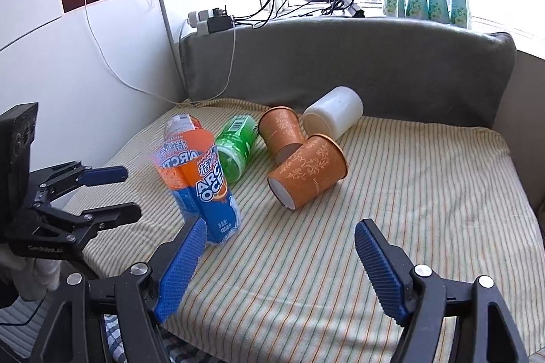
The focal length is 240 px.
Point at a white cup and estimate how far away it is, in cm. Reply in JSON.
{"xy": [339, 108], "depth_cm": 37.1}
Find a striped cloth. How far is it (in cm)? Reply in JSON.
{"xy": [281, 302], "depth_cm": 19.8}
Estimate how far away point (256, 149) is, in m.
0.420
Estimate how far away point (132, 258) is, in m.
0.254
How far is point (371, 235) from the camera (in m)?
0.096
